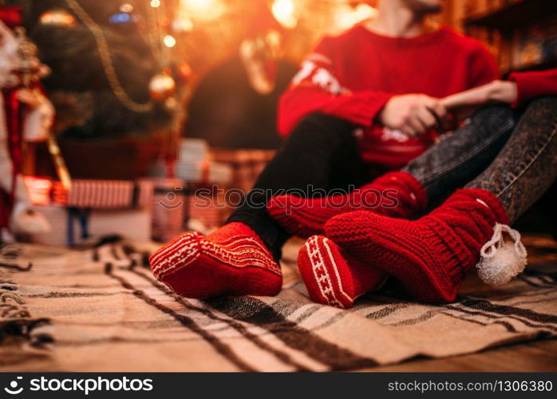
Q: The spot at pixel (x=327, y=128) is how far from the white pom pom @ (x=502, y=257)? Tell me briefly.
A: Close to 0.35 m.
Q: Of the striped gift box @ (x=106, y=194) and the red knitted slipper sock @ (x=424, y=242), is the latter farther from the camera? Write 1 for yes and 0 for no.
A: 0
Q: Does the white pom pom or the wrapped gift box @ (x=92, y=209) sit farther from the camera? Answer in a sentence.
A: The wrapped gift box, it's more distant.
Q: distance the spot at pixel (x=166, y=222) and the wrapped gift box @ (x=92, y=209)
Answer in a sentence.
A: The distance is about 0.29 m.
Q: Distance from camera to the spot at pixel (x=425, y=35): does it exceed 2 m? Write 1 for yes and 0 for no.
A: 0
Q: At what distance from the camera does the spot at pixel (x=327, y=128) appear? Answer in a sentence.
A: I'd say 0.98 m.
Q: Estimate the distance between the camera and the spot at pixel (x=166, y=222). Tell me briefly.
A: Roughly 1.82 m from the viewpoint.
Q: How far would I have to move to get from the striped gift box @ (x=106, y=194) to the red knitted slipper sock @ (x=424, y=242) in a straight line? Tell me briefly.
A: 1.04 m or so.
